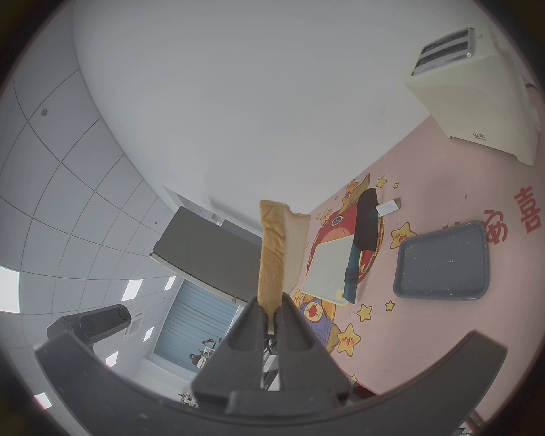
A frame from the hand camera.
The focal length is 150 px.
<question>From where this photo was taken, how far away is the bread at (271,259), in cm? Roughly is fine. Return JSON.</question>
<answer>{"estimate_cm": 7}</answer>
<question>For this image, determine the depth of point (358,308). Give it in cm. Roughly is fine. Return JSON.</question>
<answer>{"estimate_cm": 25}</answer>
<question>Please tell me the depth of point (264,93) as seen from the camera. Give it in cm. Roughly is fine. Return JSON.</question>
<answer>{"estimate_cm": 39}</answer>
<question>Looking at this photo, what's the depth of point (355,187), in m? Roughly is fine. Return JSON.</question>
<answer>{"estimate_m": 0.50}</answer>
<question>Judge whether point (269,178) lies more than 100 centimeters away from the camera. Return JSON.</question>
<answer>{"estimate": false}</answer>
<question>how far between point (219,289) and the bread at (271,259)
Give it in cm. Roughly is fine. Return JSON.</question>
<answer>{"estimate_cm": 119}</answer>
